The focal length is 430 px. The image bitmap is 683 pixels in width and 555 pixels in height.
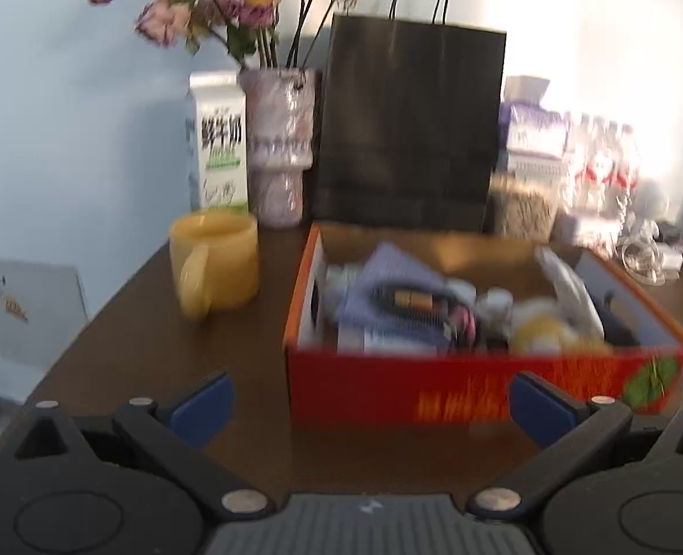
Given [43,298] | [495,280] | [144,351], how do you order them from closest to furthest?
[144,351], [495,280], [43,298]

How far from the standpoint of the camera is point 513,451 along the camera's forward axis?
10.73 inches

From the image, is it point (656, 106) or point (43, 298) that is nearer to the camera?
point (656, 106)

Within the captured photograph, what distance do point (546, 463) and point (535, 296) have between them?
46.8cm

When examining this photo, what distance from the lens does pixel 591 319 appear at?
0.994 ft

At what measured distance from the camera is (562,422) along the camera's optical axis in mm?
96

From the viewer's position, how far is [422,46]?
21.15 inches

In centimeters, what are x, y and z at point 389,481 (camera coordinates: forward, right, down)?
(25.3, 2.9, 13.0)

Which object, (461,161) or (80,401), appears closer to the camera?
(80,401)

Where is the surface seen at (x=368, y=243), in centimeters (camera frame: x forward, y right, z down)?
(46.5, 2.9, -3.7)

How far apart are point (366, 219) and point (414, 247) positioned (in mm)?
183

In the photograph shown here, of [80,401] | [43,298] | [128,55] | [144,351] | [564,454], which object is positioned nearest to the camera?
[564,454]

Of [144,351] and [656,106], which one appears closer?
[144,351]

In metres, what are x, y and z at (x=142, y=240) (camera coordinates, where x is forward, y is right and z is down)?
(0.799, -0.399, -0.072)

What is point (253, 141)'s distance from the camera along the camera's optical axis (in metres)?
0.59

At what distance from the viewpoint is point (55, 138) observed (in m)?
0.72

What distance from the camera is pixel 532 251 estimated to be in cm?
46.7

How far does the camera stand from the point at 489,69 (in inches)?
20.81

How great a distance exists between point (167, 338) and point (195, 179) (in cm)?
26.6

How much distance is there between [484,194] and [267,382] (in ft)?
1.42

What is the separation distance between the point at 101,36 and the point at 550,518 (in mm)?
897

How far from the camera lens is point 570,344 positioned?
11.83 inches

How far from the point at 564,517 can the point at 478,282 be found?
45.5 cm
